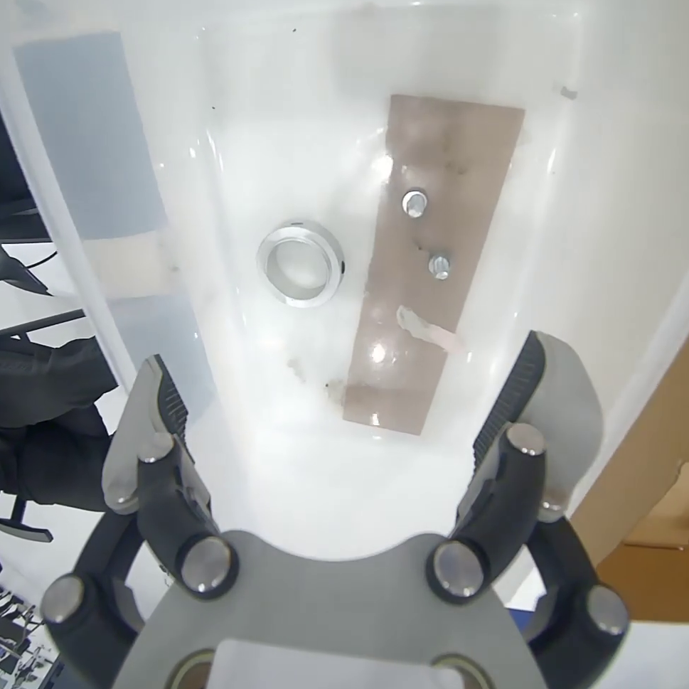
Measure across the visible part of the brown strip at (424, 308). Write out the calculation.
True size ≈ 21.3 cm
Opposite edges: (405, 432), (458, 101)
Size in the image = sqrt((458 - 405)^2 + (432 - 101)^2) = 335 px
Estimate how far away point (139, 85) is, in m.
0.165
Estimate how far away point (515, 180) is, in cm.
16.3
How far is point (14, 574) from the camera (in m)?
3.579
